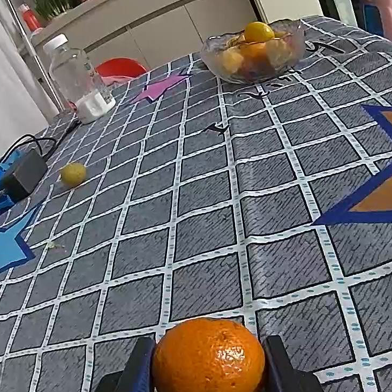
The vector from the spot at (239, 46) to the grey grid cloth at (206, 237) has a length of 0.245 m.
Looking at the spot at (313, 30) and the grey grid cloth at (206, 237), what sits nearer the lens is the grey grid cloth at (206, 237).
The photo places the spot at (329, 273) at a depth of 0.133 m.
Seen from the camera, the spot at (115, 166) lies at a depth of 0.323 m.
